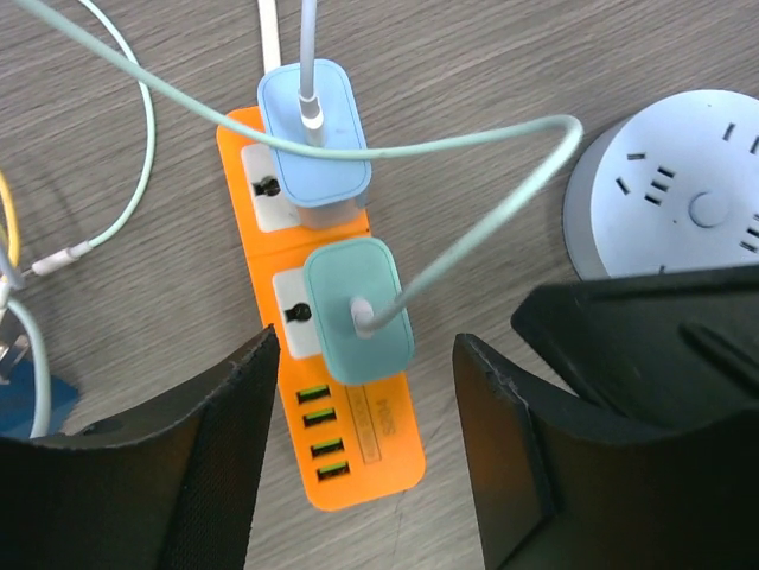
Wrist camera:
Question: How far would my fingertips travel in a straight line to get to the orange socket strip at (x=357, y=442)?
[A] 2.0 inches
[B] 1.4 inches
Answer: [A]

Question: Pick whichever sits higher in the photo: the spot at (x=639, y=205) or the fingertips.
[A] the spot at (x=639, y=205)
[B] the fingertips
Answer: [A]

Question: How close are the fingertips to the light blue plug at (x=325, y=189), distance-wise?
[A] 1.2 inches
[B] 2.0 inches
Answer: [B]

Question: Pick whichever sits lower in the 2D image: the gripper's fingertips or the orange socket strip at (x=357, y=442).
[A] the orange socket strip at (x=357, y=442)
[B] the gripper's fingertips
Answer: [A]

